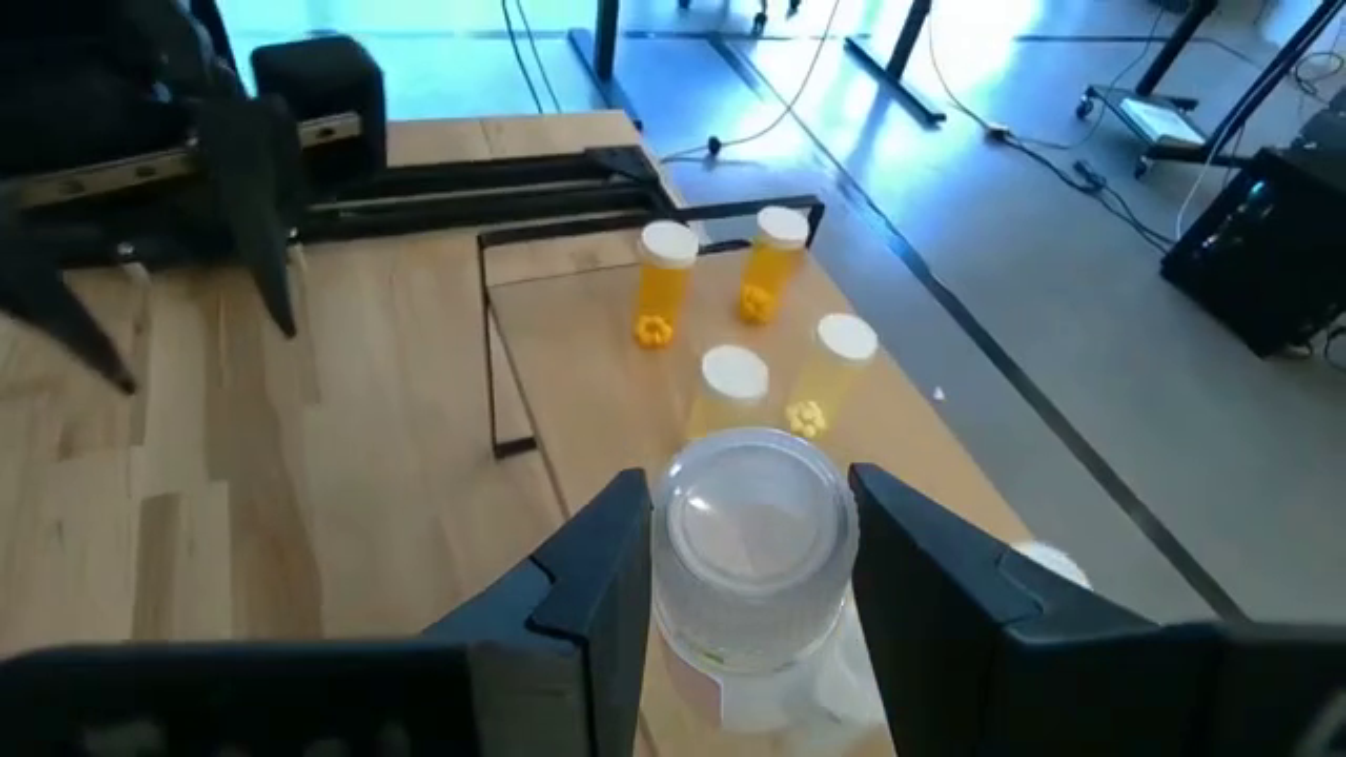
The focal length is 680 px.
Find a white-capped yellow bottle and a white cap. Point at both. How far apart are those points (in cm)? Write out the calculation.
White-capped yellow bottle: pixel (844, 350), depth ≈ 28.0 cm
White cap: pixel (669, 244), depth ≈ 30.6 cm
Difference across the image ≈ 8.7 cm
Depth difference = 30.6 - 28.0 = 2.6 cm
Straight-line distance = √(difference across the image² + depth difference²) = √(8.7² + 2.6²) = 9.1 cm
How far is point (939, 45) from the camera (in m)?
3.461
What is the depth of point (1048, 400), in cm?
186.4
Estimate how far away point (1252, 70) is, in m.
3.604
